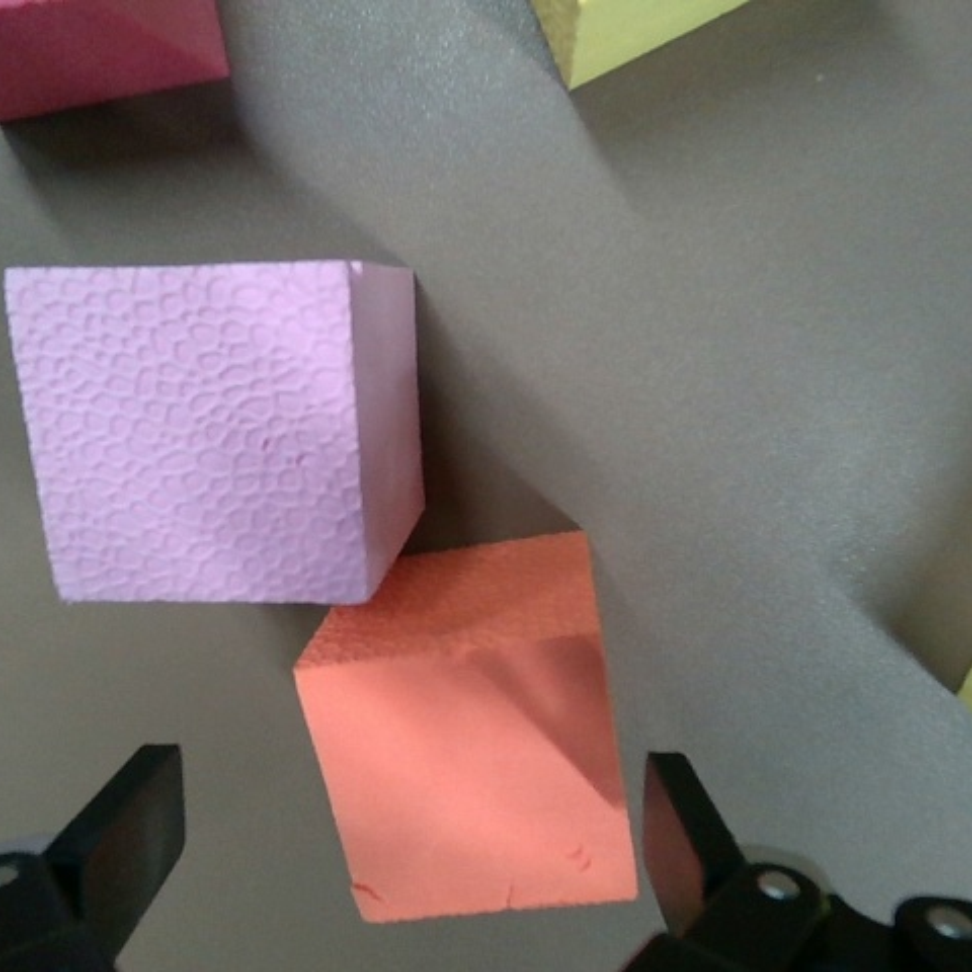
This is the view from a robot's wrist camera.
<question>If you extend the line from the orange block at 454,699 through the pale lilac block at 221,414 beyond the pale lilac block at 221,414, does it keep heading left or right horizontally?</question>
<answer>left</answer>
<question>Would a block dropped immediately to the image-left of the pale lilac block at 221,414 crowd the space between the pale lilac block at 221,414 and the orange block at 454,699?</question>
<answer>no</answer>
